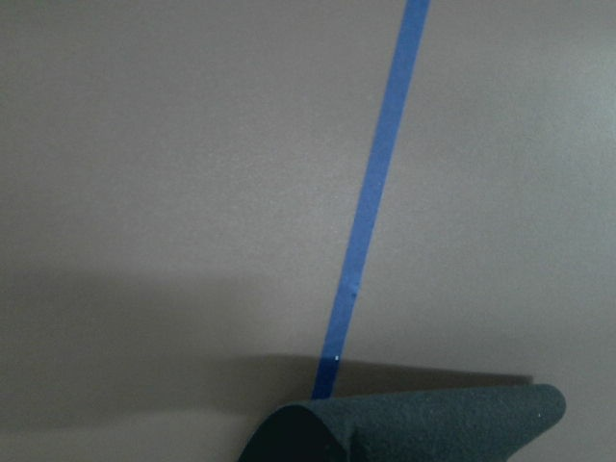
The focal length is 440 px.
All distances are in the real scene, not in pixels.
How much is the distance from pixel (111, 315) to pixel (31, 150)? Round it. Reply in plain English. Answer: About 6 centimetres.
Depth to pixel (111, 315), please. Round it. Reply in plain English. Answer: 15 centimetres from the camera.
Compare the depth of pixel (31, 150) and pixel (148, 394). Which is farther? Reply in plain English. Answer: Pixel (148, 394) is further away.
